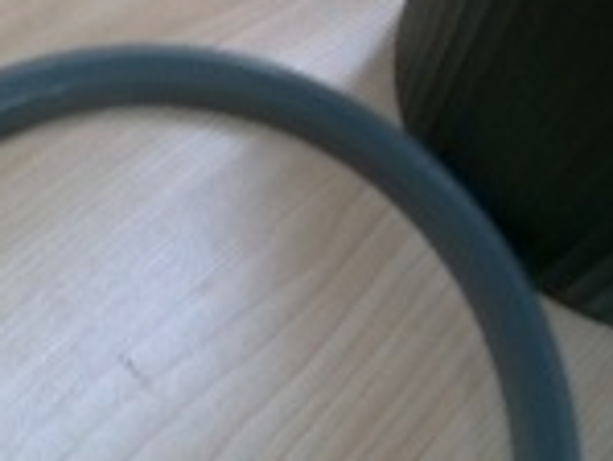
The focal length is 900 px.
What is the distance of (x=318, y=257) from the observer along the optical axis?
0.307 meters

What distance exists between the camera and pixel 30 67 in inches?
11.89

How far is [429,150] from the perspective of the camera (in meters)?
0.314

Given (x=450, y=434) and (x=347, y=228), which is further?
(x=347, y=228)

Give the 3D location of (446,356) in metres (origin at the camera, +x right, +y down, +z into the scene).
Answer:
(0.045, 0.041, 0.299)

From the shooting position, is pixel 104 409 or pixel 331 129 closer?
pixel 104 409

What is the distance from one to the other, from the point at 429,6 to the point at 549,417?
0.445ft

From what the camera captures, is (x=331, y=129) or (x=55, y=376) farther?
(x=331, y=129)

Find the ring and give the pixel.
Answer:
(458, 236)

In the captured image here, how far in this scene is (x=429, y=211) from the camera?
0.309m

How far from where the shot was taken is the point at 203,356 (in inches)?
11.25

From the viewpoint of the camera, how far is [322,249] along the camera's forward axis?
30.8 cm

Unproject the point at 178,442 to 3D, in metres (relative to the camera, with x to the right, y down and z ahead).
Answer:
(-0.039, 0.064, 0.274)

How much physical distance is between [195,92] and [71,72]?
4.4 cm

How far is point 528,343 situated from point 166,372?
0.114m

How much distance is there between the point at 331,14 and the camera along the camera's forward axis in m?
0.350

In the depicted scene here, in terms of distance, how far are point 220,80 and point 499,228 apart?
0.357ft

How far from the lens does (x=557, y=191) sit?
266mm
